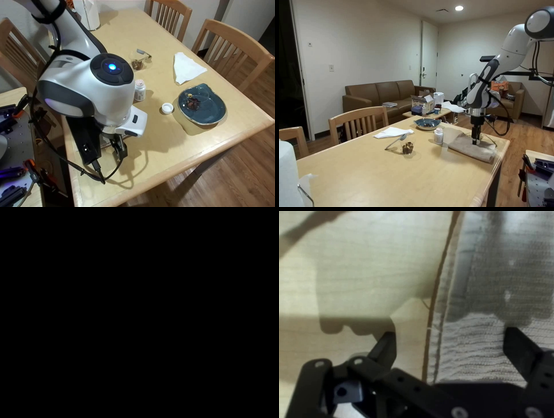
Taking depth into account, the towel at [482, 355] and point [490, 233] are 0.089m apart.
Taking depth into account, point [534, 222] and point [372, 241] are 0.109m apart.
Taking depth into account, point [338, 257] and point [450, 293] are 0.076m apart.
Taking depth into account, point [335, 397] and point [288, 375] are 0.080m apart.
